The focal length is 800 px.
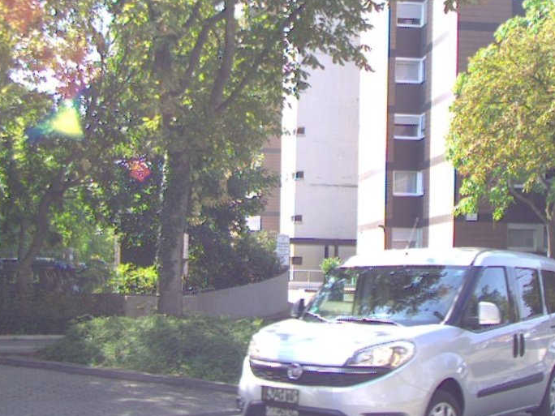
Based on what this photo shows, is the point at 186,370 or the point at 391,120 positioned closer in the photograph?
the point at 186,370

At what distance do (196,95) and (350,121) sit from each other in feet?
133

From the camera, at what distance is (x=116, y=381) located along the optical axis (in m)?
10.3

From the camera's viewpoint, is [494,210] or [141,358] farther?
[494,210]

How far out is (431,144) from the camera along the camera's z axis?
1538 inches

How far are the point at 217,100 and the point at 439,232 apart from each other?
26.1 m

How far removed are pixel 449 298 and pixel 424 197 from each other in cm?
3092

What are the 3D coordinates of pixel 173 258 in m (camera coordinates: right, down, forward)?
(-1.76, 0.82, 13.27)

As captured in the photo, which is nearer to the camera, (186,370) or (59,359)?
(186,370)

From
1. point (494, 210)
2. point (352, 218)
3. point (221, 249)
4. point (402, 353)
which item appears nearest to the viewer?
point (402, 353)

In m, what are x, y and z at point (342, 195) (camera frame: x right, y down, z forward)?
(4.18, -0.74, 53.07)

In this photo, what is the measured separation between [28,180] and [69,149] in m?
3.15

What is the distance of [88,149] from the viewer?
1837 cm

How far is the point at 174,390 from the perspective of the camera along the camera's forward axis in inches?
392

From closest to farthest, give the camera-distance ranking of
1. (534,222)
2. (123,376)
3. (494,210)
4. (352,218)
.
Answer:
(123,376), (494,210), (534,222), (352,218)

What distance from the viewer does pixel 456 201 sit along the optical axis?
31578 mm

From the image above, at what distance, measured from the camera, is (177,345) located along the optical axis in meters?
11.6

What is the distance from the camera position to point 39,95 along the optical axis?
19826 mm

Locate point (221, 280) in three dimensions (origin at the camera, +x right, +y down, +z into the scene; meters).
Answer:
(-2.10, 2.62, 29.46)

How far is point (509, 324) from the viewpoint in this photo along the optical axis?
7.38 meters

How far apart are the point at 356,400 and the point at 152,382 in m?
4.91

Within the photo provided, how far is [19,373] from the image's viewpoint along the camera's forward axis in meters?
10.9

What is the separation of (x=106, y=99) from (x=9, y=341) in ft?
23.9
